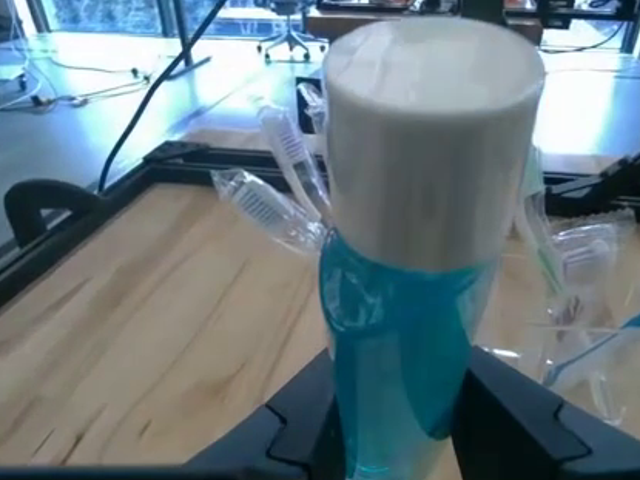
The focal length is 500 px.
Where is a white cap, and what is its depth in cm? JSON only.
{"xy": [432, 77], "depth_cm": 4.5}
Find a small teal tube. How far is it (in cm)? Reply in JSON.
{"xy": [401, 314], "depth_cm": 6.1}
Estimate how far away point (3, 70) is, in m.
3.664
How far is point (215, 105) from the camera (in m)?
3.333
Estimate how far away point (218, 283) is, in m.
0.434
